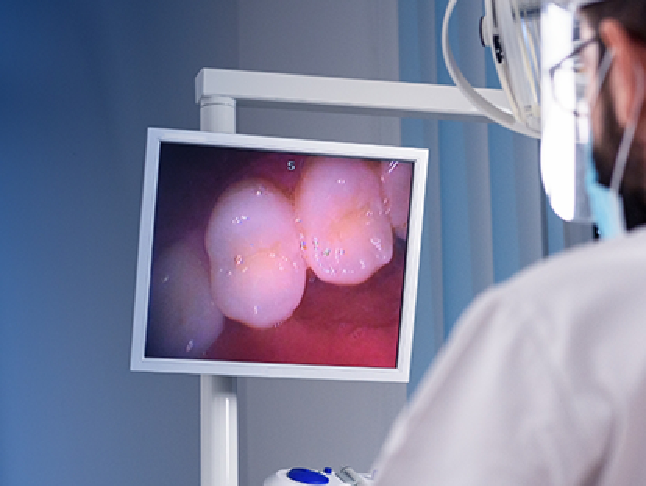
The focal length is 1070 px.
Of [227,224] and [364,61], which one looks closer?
[227,224]

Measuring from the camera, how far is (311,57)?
2.88 m

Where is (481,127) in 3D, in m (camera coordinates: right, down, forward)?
(0.40, -0.29, 2.69)

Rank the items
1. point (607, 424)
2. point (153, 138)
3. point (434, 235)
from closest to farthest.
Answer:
point (607, 424) < point (153, 138) < point (434, 235)

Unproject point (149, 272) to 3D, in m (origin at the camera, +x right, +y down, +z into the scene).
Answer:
(-0.26, 0.04, 1.59)

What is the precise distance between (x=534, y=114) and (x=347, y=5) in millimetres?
1687

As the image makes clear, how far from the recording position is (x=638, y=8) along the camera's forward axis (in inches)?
27.7

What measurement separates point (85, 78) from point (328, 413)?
106cm

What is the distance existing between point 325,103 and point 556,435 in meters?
1.27

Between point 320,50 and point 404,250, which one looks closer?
point 404,250

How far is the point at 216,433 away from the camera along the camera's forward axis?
1632 millimetres

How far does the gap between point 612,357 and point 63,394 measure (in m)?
1.55

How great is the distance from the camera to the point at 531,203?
2.63 m

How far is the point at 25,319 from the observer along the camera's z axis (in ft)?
6.07

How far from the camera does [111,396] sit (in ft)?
6.92

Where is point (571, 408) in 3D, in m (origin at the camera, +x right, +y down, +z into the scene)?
(0.12, 0.08, 0.52)

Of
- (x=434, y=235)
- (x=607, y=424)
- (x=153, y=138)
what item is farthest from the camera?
(x=434, y=235)

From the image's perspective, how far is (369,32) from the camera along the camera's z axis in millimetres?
2863

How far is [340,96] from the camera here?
5.71 ft

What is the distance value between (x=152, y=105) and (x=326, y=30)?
686 mm

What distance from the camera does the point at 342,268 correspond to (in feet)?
5.63

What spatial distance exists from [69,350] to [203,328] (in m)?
0.46

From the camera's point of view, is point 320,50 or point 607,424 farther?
point 320,50
